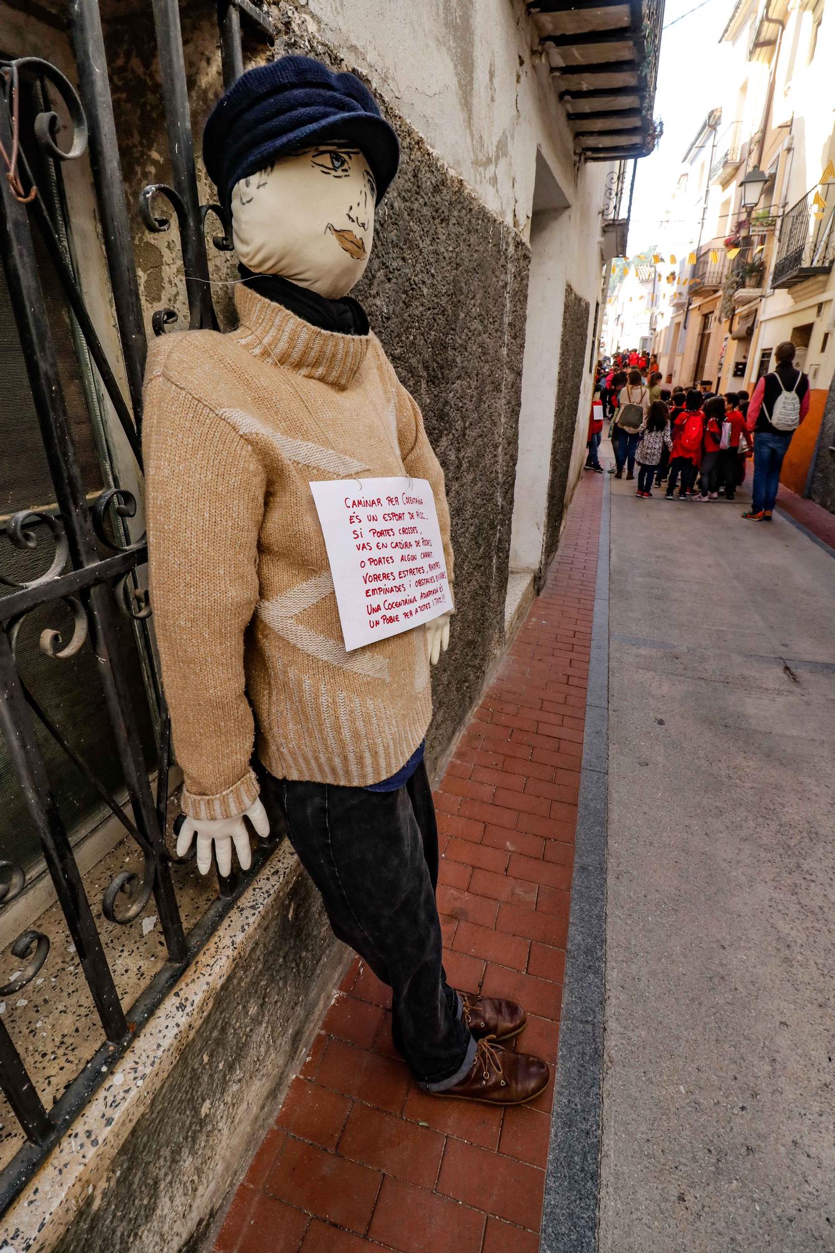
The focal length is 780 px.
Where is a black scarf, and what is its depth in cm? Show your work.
Location: (310, 303)
Endpoints: (238, 270), (368, 327)
Size in pixels = sqrt((368 - 238)^2 + (327 - 270)^2) = 142 px
Real size ≈ 20.1 cm
Depth = focal length * real size / size in pixels = 780 * 20.1 / 142 = 110.4 cm
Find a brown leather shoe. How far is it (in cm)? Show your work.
Location: (500, 1076)
Endpoints: (431, 1094), (548, 1071)
Size in pixels = sqrt((548 - 431)^2 + (1094 - 1071)^2) = 119 px
Real size ≈ 25.0 cm
Depth = focal length * real size / size in pixels = 780 * 25.0 / 119 = 163.9 cm
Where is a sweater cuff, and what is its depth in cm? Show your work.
Location: (222, 800)
Endpoints: (183, 811), (259, 789)
Size in pixels = sqrt((259 - 183)^2 + (811 - 789)^2) = 79 px
Real size ≈ 11.0 cm
Depth = focal length * real size / size in pixels = 780 * 11.0 / 79 = 108.6 cm
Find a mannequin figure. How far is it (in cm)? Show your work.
Location: (280, 560)
Endpoints: (242, 79), (430, 1086)
Size in pixels = sqrt((430 - 242)^2 + (1086 - 79)^2) = 1024 px
Real size ≈ 144.7 cm
Depth = focal length * real size / size in pixels = 780 * 144.7 / 1024 = 110.2 cm
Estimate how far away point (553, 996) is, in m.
1.889
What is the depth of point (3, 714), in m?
0.923
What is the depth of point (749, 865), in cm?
237.1
